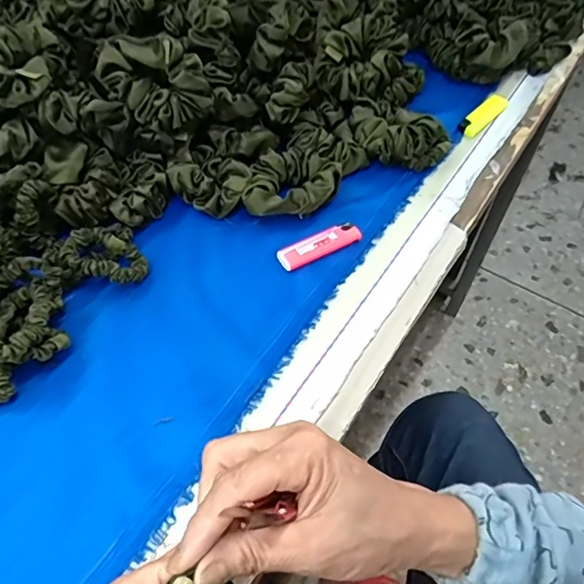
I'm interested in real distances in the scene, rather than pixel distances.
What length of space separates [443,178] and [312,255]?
0.587 feet

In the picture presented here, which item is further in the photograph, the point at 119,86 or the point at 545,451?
the point at 545,451

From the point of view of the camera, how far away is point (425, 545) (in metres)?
0.253

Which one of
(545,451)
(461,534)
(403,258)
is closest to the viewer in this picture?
(461,534)

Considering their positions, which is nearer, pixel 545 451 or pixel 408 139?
pixel 408 139

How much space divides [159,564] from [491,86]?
0.657 meters

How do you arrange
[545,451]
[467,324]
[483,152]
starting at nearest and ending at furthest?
[483,152] < [545,451] < [467,324]

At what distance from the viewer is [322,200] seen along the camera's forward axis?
1.653 ft

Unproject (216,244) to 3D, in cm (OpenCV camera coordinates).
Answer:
(-7.4, -4.6, 50.2)

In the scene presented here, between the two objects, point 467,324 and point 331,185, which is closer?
point 331,185

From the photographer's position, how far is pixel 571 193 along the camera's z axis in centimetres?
173.9

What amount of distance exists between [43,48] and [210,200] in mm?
218

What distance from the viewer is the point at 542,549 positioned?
266 millimetres

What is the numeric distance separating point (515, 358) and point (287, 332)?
106.9cm

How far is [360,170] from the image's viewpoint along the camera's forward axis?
1.837ft

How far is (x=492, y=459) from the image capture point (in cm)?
56.9

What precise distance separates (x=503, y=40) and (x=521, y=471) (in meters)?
0.501

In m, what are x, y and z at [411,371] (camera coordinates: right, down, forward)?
(0.300, 0.200, 1.286)

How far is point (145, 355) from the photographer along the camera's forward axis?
1.408ft

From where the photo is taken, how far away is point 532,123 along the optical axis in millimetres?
621

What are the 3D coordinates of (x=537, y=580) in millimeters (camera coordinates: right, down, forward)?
(126, 148, 262)

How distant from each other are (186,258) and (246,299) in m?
0.077

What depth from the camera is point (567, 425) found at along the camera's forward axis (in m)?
1.214
